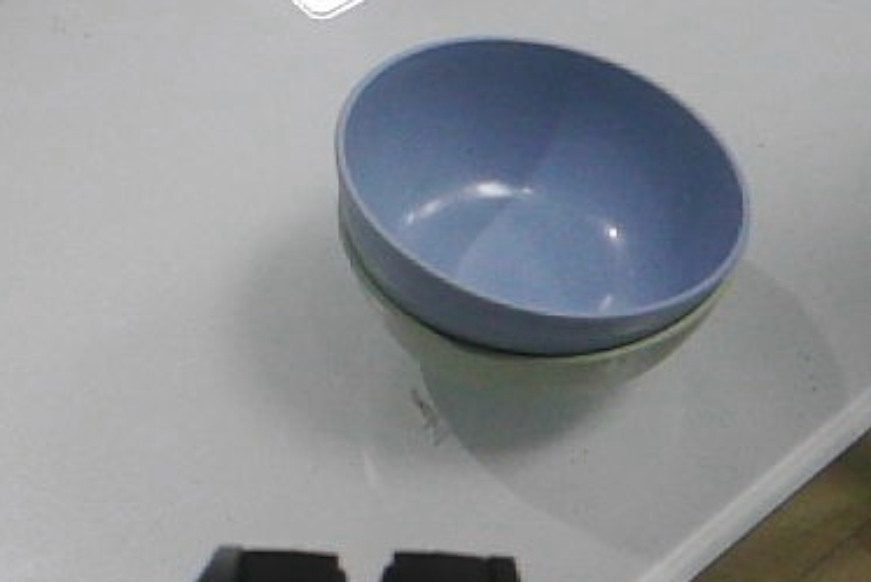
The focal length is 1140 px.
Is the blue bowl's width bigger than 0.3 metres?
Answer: no
